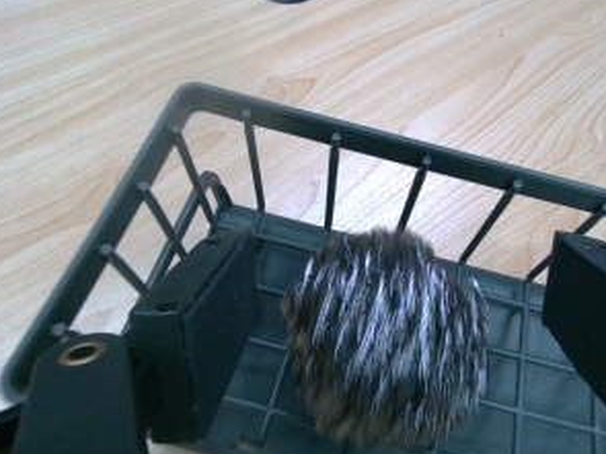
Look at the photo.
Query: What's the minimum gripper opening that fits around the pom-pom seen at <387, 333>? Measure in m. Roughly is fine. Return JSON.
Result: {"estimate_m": 0.05}
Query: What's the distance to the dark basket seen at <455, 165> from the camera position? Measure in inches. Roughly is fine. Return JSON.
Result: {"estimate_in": 5}
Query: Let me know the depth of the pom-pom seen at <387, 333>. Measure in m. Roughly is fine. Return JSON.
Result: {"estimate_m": 0.11}
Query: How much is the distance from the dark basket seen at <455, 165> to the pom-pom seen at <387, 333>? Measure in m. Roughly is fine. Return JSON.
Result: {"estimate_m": 0.05}
